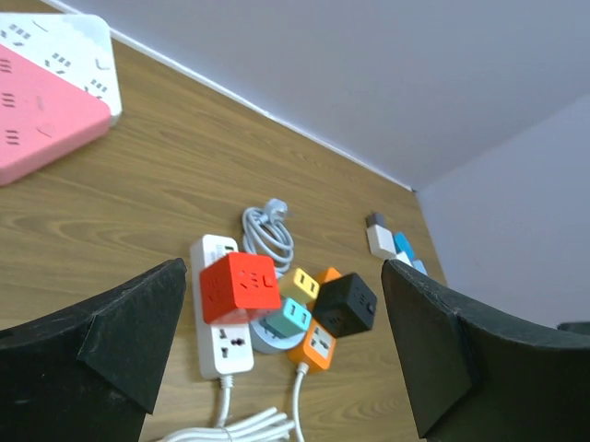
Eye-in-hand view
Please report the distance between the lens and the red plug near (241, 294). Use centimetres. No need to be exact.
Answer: 35 centimetres.
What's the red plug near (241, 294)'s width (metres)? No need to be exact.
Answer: 0.08 metres.
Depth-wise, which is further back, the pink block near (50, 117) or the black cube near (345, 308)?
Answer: The black cube.
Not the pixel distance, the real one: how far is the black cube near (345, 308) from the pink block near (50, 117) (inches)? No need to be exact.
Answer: 15 inches.
